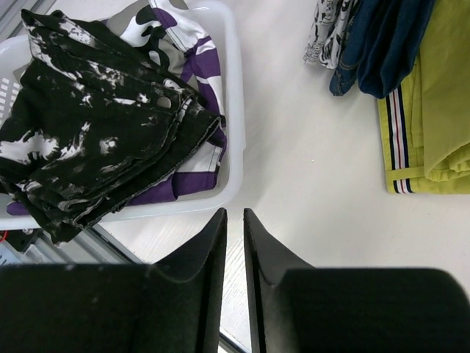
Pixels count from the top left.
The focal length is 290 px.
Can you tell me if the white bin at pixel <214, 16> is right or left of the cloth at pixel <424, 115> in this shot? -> left
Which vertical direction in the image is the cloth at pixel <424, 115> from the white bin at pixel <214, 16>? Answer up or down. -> down
